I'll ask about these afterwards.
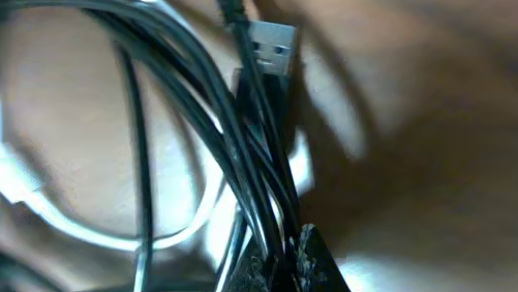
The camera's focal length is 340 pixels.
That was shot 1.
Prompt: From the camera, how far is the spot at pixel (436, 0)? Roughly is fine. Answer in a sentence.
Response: The camera's distance to the spot at pixel (436, 0) comes out to 75 mm.

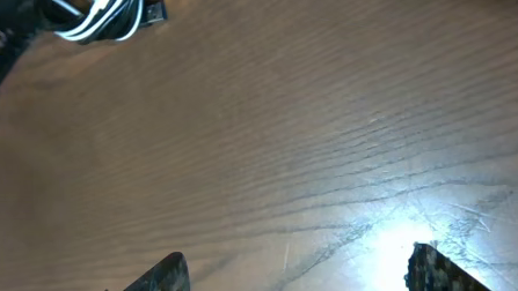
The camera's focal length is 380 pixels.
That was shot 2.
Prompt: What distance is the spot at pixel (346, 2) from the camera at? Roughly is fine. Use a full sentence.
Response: The spot at pixel (346, 2) lies at roughly 213 mm from the camera.

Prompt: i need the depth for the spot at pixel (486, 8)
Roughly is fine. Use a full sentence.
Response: The z-distance from the camera to the spot at pixel (486, 8) is 184 mm.

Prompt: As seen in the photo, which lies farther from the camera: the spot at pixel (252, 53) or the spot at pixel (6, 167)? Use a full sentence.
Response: Of the pair the spot at pixel (252, 53) and the spot at pixel (6, 167), the one farther out is the spot at pixel (6, 167).

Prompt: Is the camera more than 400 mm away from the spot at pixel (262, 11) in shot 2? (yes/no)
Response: No.

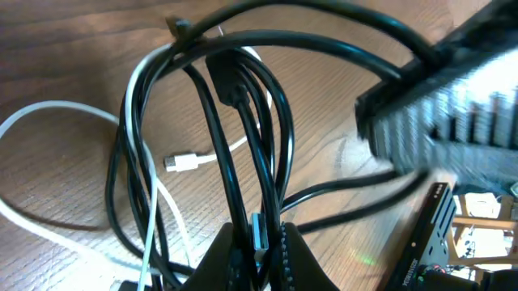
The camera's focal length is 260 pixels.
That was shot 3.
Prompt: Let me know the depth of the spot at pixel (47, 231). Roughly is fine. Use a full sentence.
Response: Along the camera's viewing axis, the spot at pixel (47, 231) is 153 mm out.

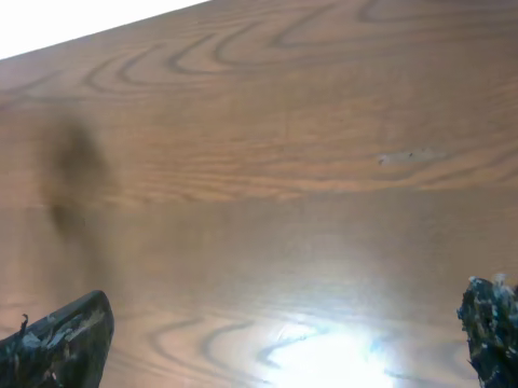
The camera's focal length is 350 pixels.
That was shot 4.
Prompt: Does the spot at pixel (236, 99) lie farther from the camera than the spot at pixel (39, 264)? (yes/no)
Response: No.

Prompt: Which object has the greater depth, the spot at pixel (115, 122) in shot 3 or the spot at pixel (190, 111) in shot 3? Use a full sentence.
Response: Of the spot at pixel (115, 122) in shot 3 and the spot at pixel (190, 111) in shot 3, the camera is farther from the spot at pixel (190, 111) in shot 3.

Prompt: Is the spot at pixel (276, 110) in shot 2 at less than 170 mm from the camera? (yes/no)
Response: No.

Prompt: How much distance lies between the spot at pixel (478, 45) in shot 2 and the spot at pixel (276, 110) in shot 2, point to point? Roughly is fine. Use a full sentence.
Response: As the crow flies, the spot at pixel (478, 45) in shot 2 to the spot at pixel (276, 110) in shot 2 is 122 mm.

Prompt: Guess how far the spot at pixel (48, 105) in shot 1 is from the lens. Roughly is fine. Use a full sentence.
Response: In camera coordinates, the spot at pixel (48, 105) in shot 1 has a depth of 135 mm.

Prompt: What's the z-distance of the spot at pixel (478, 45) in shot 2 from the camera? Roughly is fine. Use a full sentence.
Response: The range from the camera to the spot at pixel (478, 45) in shot 2 is 189 mm.

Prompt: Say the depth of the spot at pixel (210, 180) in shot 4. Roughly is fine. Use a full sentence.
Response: The distance from the camera to the spot at pixel (210, 180) in shot 4 is 562 mm.

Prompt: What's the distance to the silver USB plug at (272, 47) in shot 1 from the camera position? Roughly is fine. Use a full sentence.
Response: The camera sees the silver USB plug at (272, 47) in shot 1 at a depth of 89 mm.

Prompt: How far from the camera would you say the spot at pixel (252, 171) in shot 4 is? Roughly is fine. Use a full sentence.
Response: Measured from the camera, the spot at pixel (252, 171) in shot 4 is 534 mm away.

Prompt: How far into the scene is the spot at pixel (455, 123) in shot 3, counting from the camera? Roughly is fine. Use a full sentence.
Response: Along the camera's viewing axis, the spot at pixel (455, 123) in shot 3 is 70 mm out.

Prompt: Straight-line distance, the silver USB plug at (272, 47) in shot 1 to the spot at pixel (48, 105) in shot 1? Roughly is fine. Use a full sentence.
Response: The spot at pixel (48, 105) in shot 1 lies at a distance from the silver USB plug at (272, 47) in shot 1 of about 98 mm.

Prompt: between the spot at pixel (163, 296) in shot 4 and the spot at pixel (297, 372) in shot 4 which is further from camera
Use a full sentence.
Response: Depth comparison of the spot at pixel (163, 296) in shot 4 and the spot at pixel (297, 372) in shot 4: the farther is the spot at pixel (163, 296) in shot 4.

